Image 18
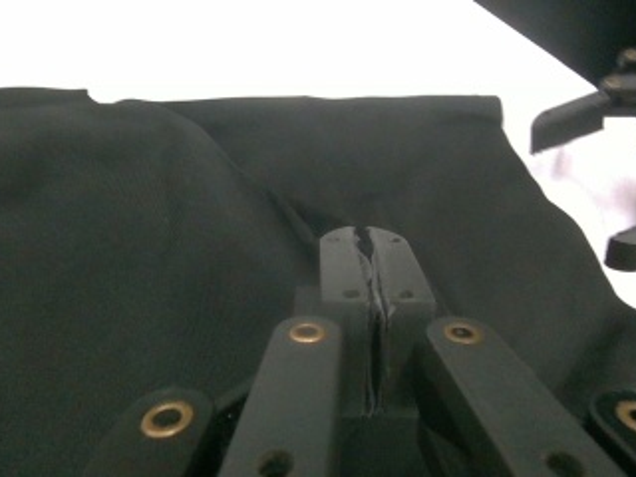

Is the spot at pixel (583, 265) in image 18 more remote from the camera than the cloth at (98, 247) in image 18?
Yes.
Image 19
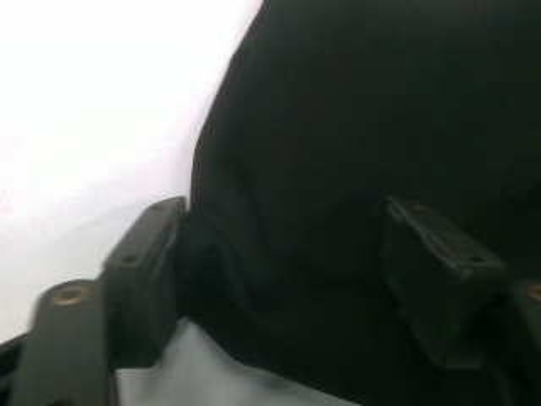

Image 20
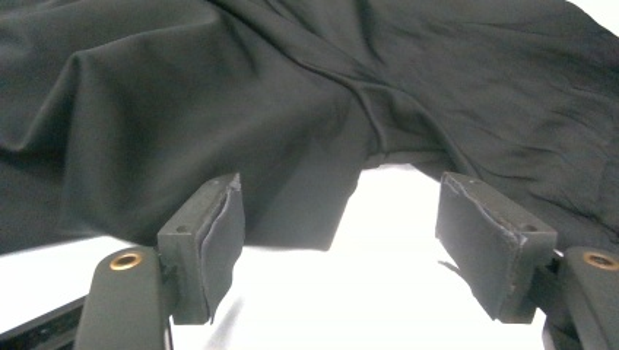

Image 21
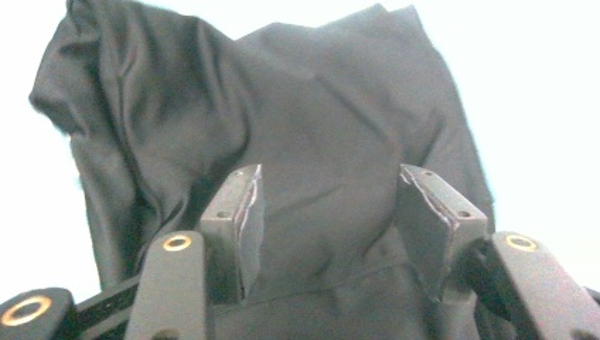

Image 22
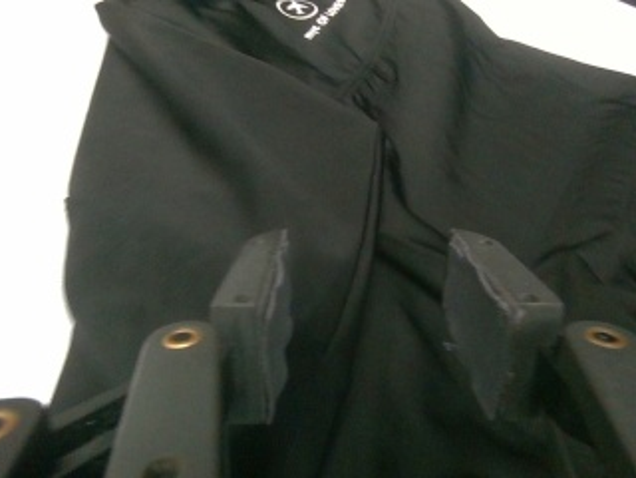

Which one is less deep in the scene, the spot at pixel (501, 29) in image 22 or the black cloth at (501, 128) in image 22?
black cloth at (501, 128) in image 22
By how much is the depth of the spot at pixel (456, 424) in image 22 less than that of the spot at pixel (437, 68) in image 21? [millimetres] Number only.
75
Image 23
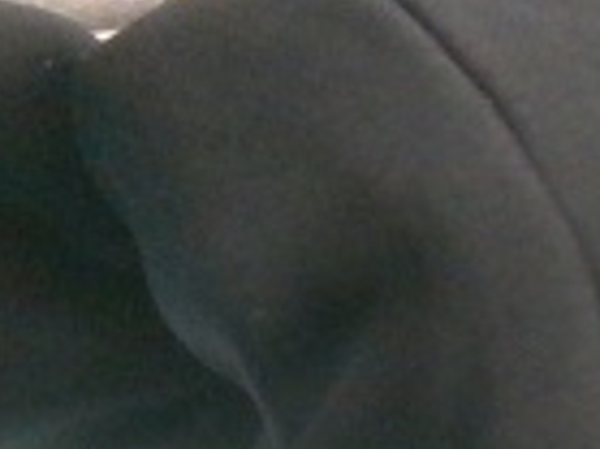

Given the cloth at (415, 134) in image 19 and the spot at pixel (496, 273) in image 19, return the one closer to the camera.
spot at pixel (496, 273) in image 19
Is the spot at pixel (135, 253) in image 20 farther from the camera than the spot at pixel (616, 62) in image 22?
No.
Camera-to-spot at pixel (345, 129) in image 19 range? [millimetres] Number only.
118
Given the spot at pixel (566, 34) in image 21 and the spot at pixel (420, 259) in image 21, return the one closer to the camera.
spot at pixel (420, 259) in image 21
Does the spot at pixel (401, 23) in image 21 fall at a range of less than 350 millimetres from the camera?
Yes.
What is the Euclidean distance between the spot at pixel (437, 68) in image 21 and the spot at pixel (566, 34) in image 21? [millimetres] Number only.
97
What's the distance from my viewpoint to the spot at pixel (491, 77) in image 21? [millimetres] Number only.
200
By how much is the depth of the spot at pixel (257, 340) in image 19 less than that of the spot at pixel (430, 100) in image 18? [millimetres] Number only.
164
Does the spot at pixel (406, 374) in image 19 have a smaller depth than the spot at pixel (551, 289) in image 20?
No.
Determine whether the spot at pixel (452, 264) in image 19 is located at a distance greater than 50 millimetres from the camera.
Yes.
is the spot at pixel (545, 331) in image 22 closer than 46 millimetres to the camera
No.
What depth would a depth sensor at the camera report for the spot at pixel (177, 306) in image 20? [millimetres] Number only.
69
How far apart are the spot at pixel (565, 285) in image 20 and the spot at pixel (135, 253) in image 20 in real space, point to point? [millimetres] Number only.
87
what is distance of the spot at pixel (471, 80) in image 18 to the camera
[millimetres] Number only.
299
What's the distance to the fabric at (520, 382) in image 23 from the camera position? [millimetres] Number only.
61
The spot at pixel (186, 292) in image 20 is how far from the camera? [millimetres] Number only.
68
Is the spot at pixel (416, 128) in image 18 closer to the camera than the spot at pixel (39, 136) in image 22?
No.
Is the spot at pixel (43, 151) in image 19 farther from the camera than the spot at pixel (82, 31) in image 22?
No.
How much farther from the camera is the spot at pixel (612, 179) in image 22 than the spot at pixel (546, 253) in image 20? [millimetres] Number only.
139
